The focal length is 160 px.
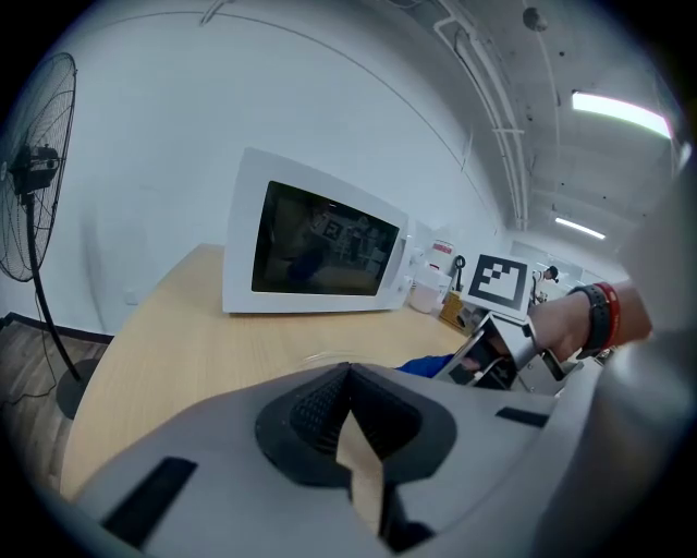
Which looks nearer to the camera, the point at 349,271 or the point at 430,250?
the point at 349,271

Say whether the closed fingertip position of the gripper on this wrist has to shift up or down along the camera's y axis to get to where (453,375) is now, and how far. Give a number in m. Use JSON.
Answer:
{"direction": "down", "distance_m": 0.037}

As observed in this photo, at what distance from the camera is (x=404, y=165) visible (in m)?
1.15

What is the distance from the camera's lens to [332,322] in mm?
328

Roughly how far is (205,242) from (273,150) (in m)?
0.59

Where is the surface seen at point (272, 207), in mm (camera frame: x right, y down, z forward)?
(-105, -102, 205)

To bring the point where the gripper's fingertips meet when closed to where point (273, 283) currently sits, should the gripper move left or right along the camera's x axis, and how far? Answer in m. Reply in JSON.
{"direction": "left", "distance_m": 0.128}

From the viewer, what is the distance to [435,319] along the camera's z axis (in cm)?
50.9

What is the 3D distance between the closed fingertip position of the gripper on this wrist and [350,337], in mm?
192

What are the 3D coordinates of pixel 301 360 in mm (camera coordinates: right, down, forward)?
(-66, 109, 209)

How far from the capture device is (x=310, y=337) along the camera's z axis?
263mm

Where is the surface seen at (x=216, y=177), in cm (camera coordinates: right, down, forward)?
(-64.6, -50.7, 59.2)

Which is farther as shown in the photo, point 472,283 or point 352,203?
point 352,203

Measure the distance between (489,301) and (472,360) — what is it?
5.8 centimetres

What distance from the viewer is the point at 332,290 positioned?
1.038ft

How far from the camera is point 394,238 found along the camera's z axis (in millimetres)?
345

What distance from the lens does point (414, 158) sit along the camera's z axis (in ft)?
3.87

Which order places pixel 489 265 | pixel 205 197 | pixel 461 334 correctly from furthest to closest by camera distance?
pixel 205 197
pixel 461 334
pixel 489 265

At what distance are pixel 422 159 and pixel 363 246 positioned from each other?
1.52 metres

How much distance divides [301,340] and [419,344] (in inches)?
9.88

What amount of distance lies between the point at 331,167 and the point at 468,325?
106.4 centimetres

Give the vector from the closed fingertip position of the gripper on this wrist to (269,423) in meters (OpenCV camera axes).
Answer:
(-0.036, -0.003, -0.066)

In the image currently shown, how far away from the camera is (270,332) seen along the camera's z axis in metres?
0.24

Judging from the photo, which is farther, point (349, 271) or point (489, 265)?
point (349, 271)

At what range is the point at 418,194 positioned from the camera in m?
1.35

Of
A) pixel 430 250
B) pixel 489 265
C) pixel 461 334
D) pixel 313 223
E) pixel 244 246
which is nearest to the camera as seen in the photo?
pixel 489 265

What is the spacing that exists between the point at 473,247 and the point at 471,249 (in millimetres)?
90
